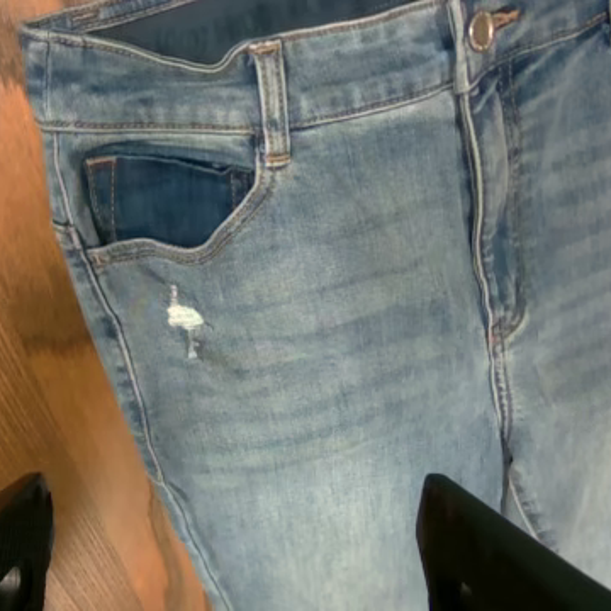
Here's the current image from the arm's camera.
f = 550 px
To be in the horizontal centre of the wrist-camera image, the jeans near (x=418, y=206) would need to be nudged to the left.
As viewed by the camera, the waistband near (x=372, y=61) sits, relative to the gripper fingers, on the right.
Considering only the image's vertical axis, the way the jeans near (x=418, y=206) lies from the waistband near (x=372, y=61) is down.
